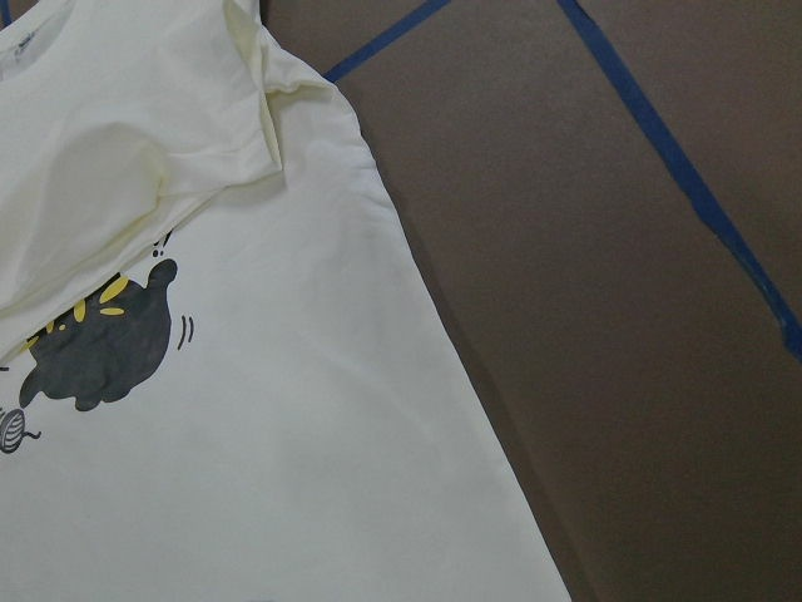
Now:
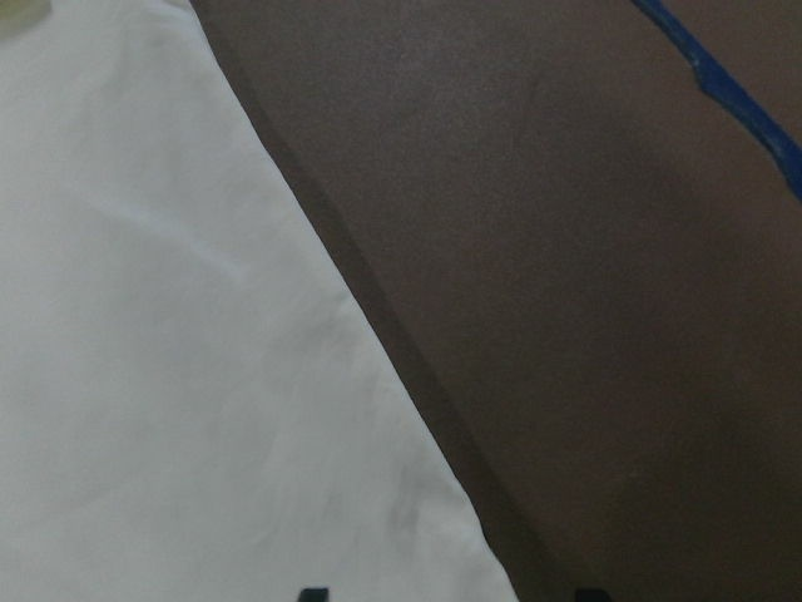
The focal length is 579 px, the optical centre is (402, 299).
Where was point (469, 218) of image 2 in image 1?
[597, 418]
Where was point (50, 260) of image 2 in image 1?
[290, 390]
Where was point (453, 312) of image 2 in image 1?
[580, 487]
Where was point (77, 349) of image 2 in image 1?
[309, 460]
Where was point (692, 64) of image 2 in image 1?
[783, 326]
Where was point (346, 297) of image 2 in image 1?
[503, 462]
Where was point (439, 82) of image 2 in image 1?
[582, 304]
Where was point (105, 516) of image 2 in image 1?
[329, 582]
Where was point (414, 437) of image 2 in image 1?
[546, 572]
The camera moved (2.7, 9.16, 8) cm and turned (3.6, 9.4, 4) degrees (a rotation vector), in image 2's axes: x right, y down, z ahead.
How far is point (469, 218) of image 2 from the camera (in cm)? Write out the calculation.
In image 1: (597, 418)
Lens distortion: small
Corrected for the turn = (597, 418) rotated by (-3.6, -9.4, -4) degrees = (507, 440)
Parallax in y = 440 − 218 = 222 px
Pixels from centre = 440 − 299 = 141 px
Depth = (focal length × move down − pixels from centre × move ahead) ÷ parallax = (579 × 9.16 − 141 × 8) ÷ 222 = (5303.64 − 1128) ÷ 222 = 4175.64 ÷ 222 = 18.8 cm
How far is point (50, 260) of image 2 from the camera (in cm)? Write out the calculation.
In image 1: (290, 390)
Lens distortion: small
Corrected for the turn = (290, 390) rotated by (-3.6, -9.4, -4) degrees = (194, 444)
Parallax in y = 444 − 260 = 184 px
Pixels from centre = 444 − 299 = 145 px
Depth = (focal length × move down − pixels from centre × move ahead) ÷ parallax = (579 × 9.16 − 145 × 8) ÷ 184 = (5303.64 − 1160) ÷ 184 = 4143.64 ÷ 184 = 22.5 cm
